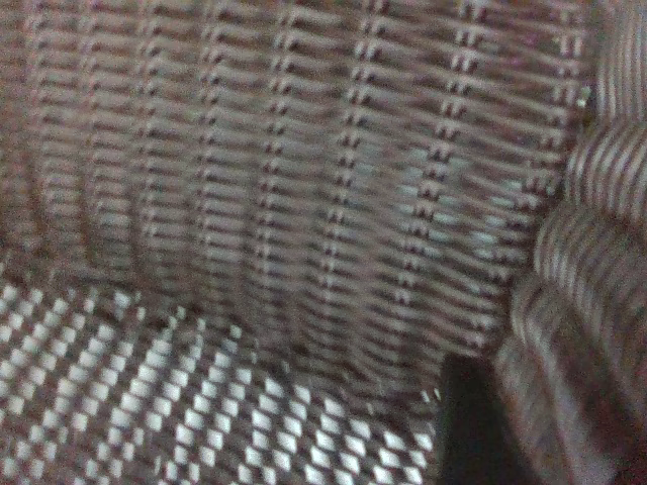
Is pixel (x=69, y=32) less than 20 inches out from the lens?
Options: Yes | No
Yes
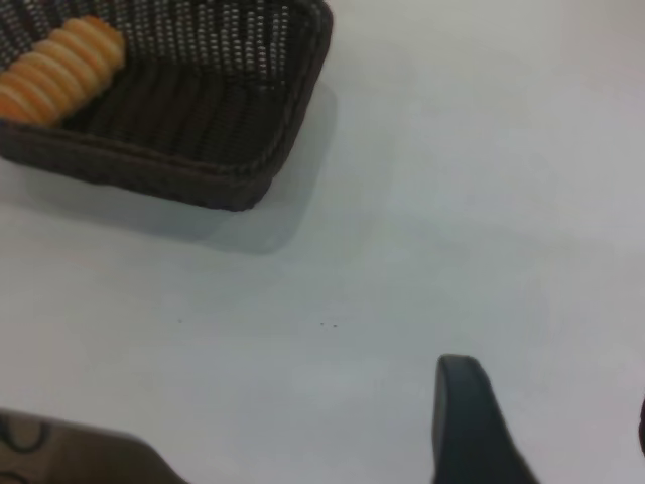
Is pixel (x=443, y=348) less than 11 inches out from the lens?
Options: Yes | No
No
